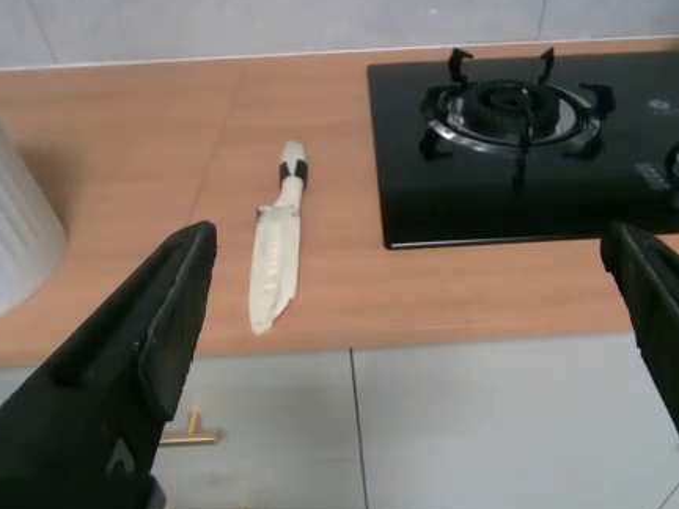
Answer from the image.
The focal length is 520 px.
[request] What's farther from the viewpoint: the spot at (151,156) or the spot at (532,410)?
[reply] It would be the spot at (151,156).
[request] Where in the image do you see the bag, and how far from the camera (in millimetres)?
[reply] I can't tell, because I don't see any bag.
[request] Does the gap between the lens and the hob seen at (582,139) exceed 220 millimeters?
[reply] yes
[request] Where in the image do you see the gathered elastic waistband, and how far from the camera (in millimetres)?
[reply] There isn't a gathered elastic waistband in this view.
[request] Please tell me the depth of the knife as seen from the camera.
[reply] About 416 millimeters.
